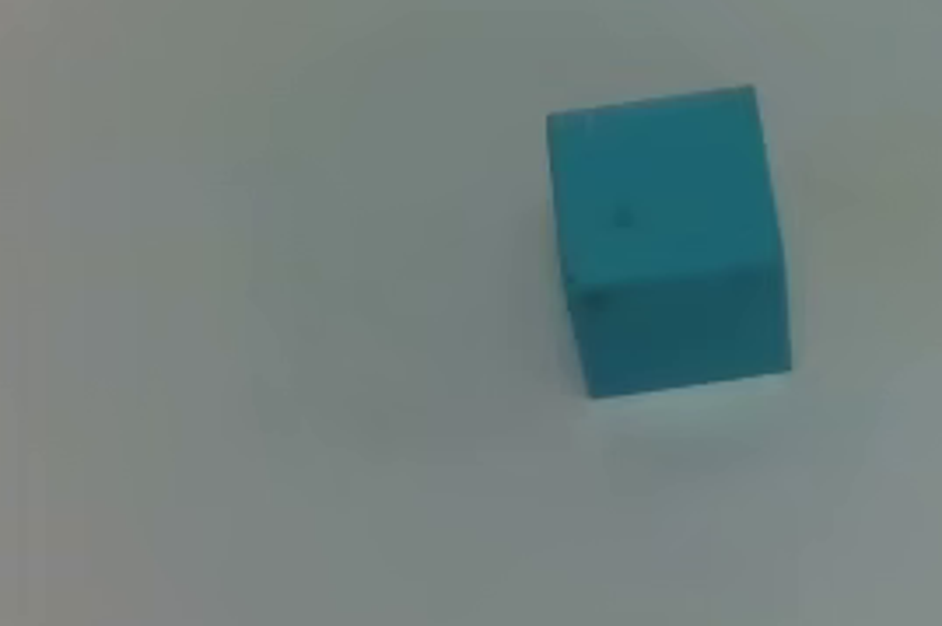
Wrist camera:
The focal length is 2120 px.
Please check if the blue cube at (670, 239)'s width goes beyond 4 inches.
(1) Yes
(2) No
Answer: 2
Depth of the blue cube at (670, 239) from the viewer?
(1) 7 inches
(2) 15 inches
Answer: 2
